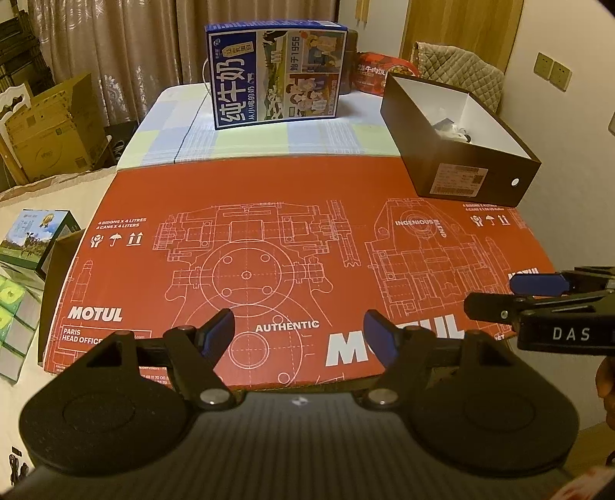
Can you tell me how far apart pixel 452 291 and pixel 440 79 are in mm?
797

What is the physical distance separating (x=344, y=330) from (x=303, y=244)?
128 millimetres

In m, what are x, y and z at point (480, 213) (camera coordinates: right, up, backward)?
(0.327, 0.055, -0.443)

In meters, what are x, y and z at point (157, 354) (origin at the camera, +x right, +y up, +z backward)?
(-0.048, -0.038, -0.085)

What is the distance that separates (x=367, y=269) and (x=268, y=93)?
414 millimetres

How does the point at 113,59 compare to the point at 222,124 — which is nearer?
the point at 222,124

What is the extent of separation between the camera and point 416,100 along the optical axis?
630mm

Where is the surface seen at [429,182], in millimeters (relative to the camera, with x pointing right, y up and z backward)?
(215, 102, -434)

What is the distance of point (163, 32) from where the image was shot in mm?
1140

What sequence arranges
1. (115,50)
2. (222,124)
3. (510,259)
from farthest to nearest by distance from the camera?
(115,50)
(222,124)
(510,259)

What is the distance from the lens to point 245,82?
49.9 centimetres

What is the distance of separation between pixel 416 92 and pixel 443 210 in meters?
0.37

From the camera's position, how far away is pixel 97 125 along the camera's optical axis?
101.9cm

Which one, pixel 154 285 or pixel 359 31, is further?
pixel 359 31

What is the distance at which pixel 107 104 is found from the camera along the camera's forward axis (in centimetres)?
138.1

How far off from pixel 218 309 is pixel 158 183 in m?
0.28

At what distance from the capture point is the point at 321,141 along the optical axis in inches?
21.80

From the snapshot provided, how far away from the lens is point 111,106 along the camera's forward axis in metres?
1.40

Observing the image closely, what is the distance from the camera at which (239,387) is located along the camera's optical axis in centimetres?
25.6

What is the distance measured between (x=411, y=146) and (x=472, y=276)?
264 millimetres

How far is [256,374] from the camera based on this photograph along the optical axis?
0.26 metres

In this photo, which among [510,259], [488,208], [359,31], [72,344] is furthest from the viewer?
[359,31]

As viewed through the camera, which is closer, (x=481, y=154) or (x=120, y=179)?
(x=481, y=154)
